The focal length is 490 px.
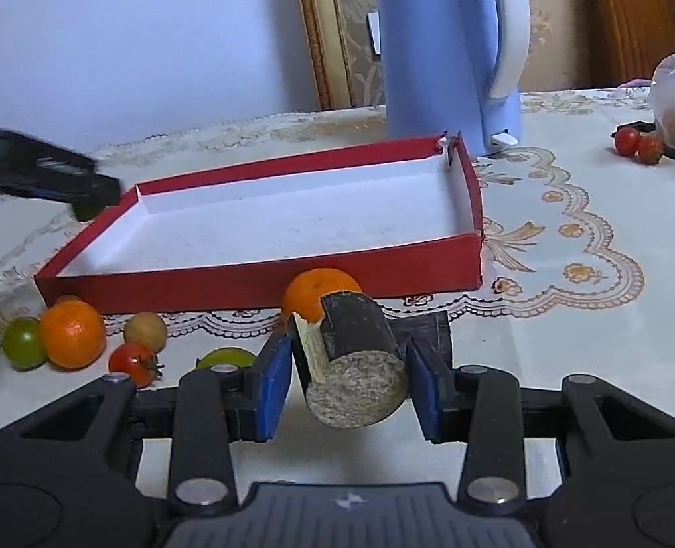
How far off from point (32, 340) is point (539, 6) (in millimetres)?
1114

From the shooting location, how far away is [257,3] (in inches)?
38.06

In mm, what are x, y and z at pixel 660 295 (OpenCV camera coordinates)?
(178, 16, 233)

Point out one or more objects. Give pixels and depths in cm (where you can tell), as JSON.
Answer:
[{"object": "tan fruit", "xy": [147, 330], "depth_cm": 27.0}, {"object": "yellow-green fruit", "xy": [225, 357]}, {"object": "blue kettle", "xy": [447, 44], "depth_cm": 41.9}, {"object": "green fruit", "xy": [24, 342], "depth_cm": 27.0}, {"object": "small tomato", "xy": [133, 363]}, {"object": "red box", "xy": [284, 274], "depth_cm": 28.3}]

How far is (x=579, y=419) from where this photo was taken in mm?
74

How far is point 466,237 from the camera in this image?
261mm

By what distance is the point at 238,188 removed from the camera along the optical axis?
1.511 feet

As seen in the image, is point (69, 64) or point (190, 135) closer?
point (190, 135)

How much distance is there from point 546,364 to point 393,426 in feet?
0.25

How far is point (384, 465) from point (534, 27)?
1067mm

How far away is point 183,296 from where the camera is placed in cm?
30.3

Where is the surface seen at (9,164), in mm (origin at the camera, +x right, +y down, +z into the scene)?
(-149, -46, 186)

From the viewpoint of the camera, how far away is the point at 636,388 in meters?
0.19

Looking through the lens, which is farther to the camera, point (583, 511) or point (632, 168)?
point (632, 168)

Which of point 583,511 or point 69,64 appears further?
point 69,64

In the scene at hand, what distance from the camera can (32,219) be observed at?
56.6 cm

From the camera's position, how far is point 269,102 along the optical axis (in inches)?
42.43

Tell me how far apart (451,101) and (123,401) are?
434 millimetres
